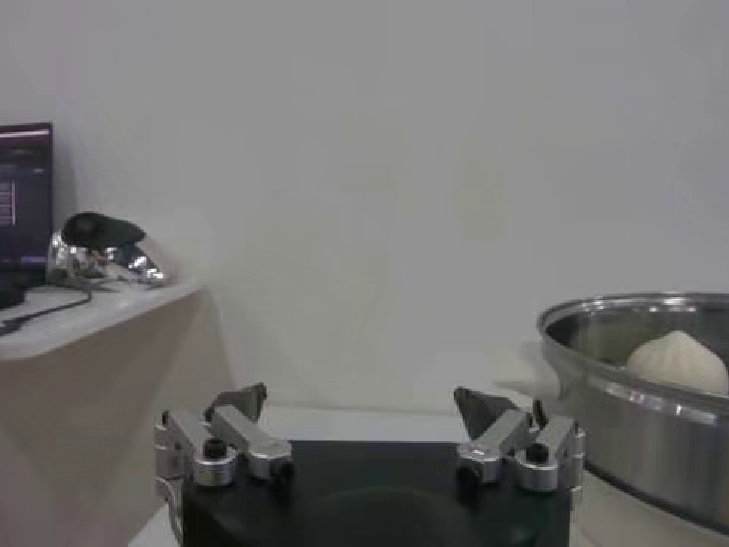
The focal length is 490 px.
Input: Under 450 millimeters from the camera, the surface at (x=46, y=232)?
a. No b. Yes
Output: a. No
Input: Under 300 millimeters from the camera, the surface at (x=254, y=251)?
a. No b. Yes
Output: a. No
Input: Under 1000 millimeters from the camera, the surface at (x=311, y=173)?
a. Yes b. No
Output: a. Yes
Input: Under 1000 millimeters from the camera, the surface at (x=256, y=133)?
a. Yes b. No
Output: a. Yes
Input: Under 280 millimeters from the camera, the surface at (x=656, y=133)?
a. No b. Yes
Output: a. No
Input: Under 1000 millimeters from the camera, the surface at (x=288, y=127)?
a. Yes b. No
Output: a. Yes
